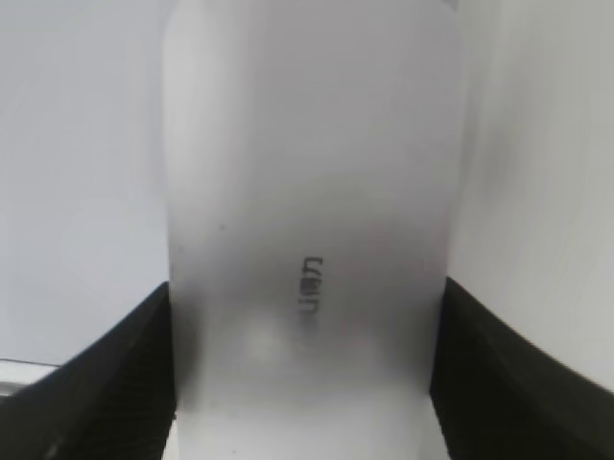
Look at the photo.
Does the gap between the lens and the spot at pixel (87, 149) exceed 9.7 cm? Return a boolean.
true
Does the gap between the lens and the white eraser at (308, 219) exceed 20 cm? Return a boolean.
false
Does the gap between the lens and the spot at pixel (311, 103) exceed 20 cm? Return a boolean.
false
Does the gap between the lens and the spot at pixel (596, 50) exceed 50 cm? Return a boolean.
false
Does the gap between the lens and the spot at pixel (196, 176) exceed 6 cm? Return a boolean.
true
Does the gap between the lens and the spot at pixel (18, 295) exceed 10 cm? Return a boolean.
true
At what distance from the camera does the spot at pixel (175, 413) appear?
It's roughly 11.1 cm from the lens.
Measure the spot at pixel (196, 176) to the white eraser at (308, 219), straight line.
I get 2.8 cm.
